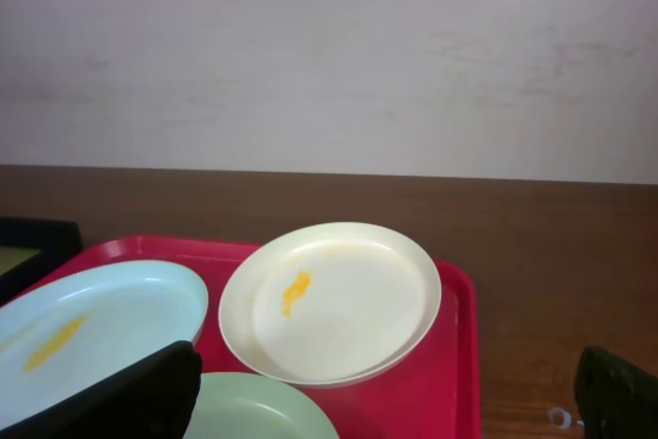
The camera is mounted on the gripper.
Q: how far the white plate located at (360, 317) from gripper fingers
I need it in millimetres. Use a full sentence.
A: Right now, the white plate located at (360, 317) is 256 millimetres from the gripper tips.
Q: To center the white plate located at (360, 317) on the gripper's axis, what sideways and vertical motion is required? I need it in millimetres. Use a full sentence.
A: The alignment correction needed for the white plate located at (360, 317) in the tool frame is 23 millimetres left and 151 millimetres down.
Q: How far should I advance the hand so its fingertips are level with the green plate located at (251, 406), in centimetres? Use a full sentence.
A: The approach depth from the fingertips to the green plate located at (251, 406) is about 11.8 centimetres.
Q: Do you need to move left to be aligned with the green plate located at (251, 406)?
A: yes
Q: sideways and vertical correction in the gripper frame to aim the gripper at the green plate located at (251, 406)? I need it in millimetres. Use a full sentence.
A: In the gripper's frame, pointing the fingers straight at the green plate located at (251, 406) calls for a shift of 92 millimetres left and 157 millimetres down.
